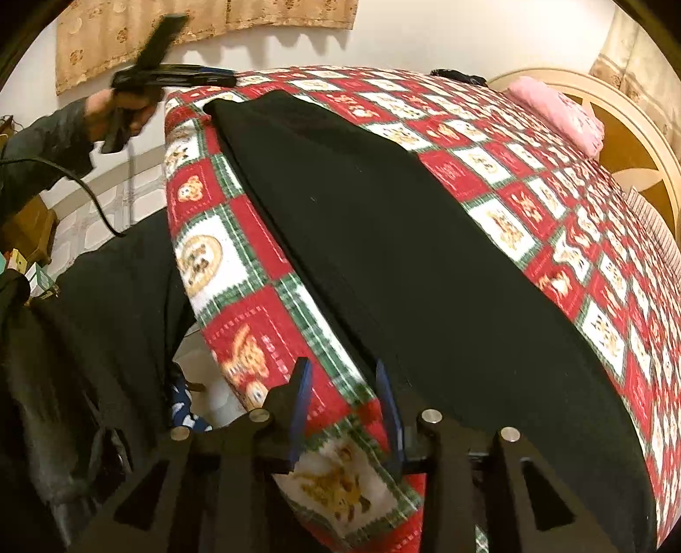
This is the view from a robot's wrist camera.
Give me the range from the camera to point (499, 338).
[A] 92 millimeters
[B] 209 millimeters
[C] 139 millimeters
C
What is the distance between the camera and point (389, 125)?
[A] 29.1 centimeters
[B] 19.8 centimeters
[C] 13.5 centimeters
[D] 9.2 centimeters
A
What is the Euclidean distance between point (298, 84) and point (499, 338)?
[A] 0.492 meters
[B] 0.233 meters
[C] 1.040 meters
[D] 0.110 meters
A
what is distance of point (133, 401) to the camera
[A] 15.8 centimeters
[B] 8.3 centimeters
A
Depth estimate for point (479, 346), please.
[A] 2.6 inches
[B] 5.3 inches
B
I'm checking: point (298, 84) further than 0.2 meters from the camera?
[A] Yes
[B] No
A
